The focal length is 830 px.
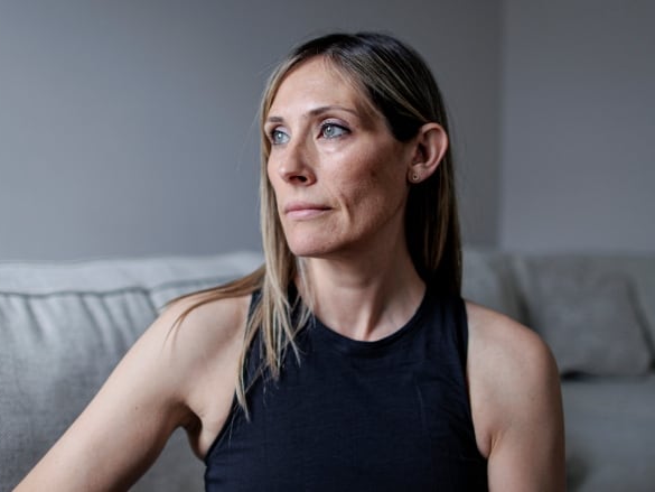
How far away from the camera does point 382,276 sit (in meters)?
1.22

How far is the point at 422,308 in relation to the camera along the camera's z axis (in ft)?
4.08

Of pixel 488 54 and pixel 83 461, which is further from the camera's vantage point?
pixel 488 54

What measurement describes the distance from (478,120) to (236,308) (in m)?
2.44

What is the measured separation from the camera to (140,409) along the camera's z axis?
3.51ft

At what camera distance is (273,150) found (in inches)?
45.6

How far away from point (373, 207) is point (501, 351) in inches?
11.3

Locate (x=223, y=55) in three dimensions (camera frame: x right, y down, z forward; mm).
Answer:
(-295, -538, 2340)

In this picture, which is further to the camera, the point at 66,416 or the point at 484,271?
the point at 484,271

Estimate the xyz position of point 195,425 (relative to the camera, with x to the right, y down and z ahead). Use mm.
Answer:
(-187, 254, 1170)

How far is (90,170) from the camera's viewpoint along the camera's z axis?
79.1 inches

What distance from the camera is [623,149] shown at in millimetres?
3227

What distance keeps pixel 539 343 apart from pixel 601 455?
644 millimetres

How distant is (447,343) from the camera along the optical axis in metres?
1.20

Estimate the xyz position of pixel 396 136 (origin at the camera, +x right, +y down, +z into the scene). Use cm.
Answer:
(10, -15, 115)

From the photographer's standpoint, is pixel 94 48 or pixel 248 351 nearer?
pixel 248 351

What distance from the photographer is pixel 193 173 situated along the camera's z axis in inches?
89.9

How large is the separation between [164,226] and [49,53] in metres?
0.54

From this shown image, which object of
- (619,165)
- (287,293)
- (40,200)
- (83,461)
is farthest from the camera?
(619,165)

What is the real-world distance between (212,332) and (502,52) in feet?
9.02

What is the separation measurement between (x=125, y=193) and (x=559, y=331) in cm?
126

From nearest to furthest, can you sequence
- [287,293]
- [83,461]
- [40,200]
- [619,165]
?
[83,461]
[287,293]
[40,200]
[619,165]

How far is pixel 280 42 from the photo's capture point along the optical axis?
8.23 feet
